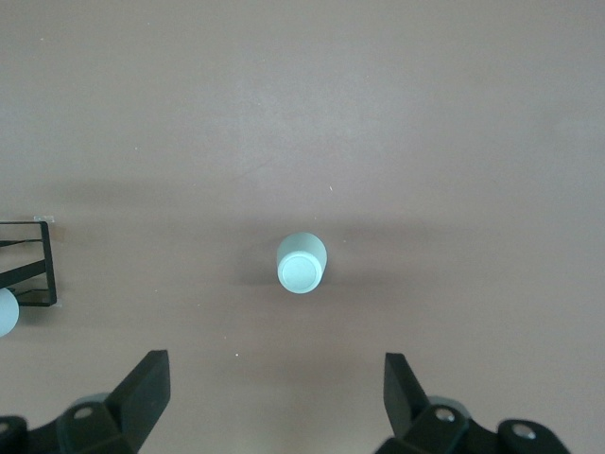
1. Compute the distance along the gripper's forward axis from the finger tips to the light blue cup located at (301,251). Use m.
0.30
2. Tell me if the tool tip is pointed at the light blue cup located at (301,251) with no more than 0.02 m of miss.
yep
